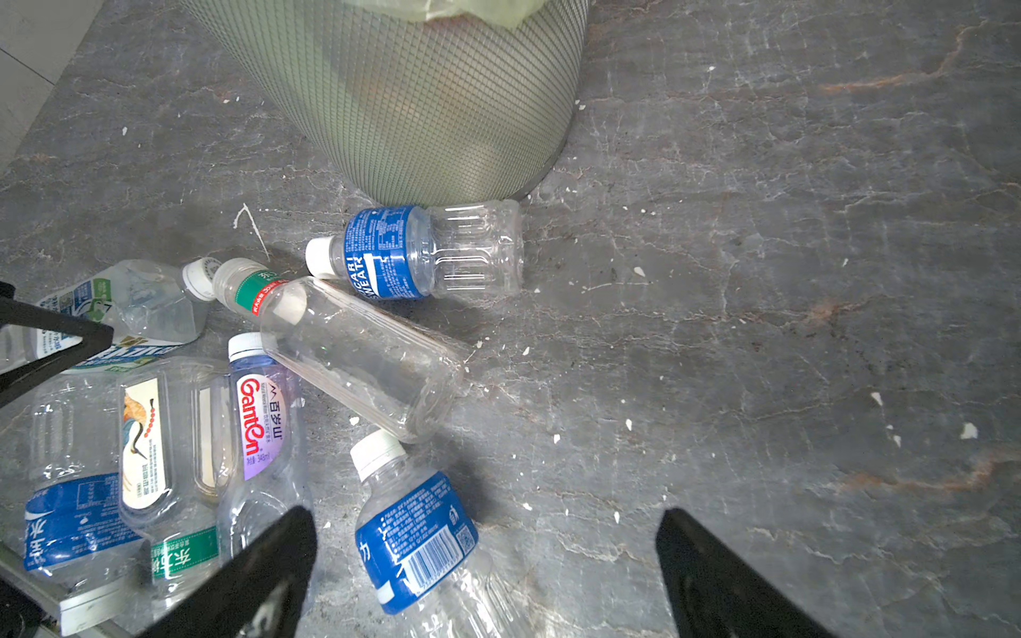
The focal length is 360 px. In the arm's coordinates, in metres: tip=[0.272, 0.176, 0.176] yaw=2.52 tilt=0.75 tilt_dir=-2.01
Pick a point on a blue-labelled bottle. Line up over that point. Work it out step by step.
Blue-labelled bottle: pixel (420, 546)
Spot straight below the gripper: (525, 460)
Offset right in the picture ≈ -0.054 m
Offset up in the picture ≈ -0.038 m
Picture right, in the arm's axes = (cos(yaw), sin(yaw)) = (cos(2.52), sin(2.52)) = (-0.813, 0.582)
Picture up, in the arm's axes = (-sin(yaw), cos(yaw)) = (-0.582, -0.813)
Move = offset right · picture right + offset up · picture up = -0.054 · (-0.813, 0.582) + (-0.038) · (-0.582, -0.813) = (0.066, -0.001) m
Goal = tip + move = (0.272, 0.176) + (0.066, -0.001) = (0.338, 0.175) m
Length of the move = √(0.066² + (-0.001)²) = 0.066 m
Lined up already (within 0.02 m)? 0.066 ≥ 0.02, so no
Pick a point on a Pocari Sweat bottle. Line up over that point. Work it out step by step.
Pocari Sweat bottle: pixel (420, 251)
Spot straight below the gripper: (525, 460)
Offset right in the picture ≈ -0.061 m
Offset up in the picture ≈ 0.126 m
Picture right, in the arm's axes = (cos(yaw), sin(yaw)) = (cos(2.52), sin(2.52)) = (-0.813, 0.582)
Picture up, in the arm's axes = (-sin(yaw), cos(yaw)) = (-0.582, -0.813)
Move = offset right · picture right + offset up · picture up = -0.061 · (-0.813, 0.582) + 0.126 · (-0.582, -0.813) = (-0.024, -0.138) m
Goal = tip + move = (0.272, 0.176) + (-0.024, -0.138) = (0.248, 0.038) m
Length of the move = √((-0.024)² + (-0.138)²) = 0.140 m
Lined up already (within 0.02 m)? 0.140 ≥ 0.02, so no
